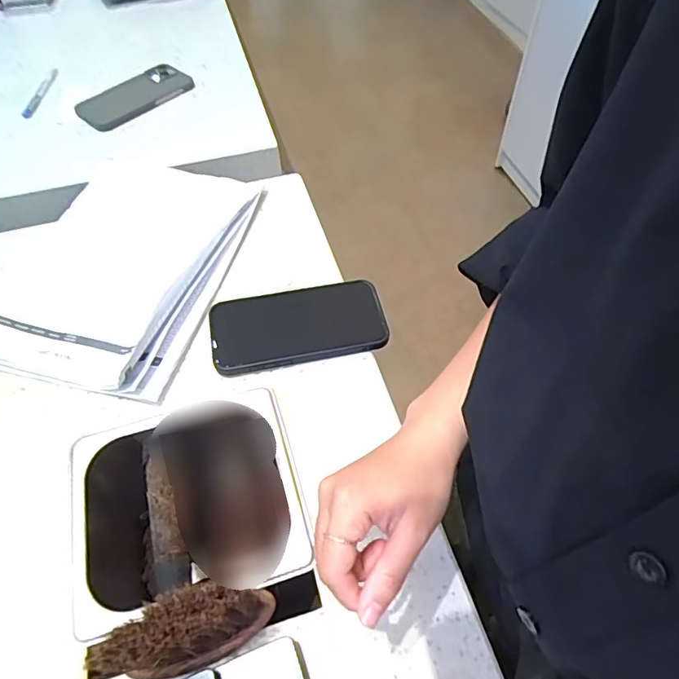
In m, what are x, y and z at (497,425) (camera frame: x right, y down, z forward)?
(0.076, 0.041, 0.244)

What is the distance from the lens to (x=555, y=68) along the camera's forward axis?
1457 mm

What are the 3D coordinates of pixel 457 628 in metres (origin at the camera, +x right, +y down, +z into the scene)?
(0.079, 0.194, 0.340)

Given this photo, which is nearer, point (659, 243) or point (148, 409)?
point (659, 243)

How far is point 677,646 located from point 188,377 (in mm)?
390

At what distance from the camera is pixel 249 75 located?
2.808 ft

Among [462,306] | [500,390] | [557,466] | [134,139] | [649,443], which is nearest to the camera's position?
[649,443]

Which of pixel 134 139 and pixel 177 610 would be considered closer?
pixel 177 610

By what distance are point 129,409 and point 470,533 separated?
30.0cm

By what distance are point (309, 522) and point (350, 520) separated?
141 millimetres

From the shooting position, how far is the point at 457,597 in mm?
351

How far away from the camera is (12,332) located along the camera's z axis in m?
0.478

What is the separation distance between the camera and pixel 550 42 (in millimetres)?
1394

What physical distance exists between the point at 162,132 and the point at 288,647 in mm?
708

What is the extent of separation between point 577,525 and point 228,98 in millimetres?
824

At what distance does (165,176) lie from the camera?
60.3 cm

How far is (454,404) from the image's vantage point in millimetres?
310

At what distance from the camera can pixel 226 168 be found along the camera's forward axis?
25.54 inches

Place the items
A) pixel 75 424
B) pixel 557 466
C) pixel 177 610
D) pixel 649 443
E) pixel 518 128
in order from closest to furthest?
1. pixel 649 443
2. pixel 557 466
3. pixel 177 610
4. pixel 75 424
5. pixel 518 128

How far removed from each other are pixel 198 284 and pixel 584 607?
0.425m

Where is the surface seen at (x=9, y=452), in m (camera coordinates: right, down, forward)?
(-0.280, 0.096, 0.429)

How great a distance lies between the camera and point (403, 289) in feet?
4.760

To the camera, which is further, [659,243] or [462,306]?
[462,306]
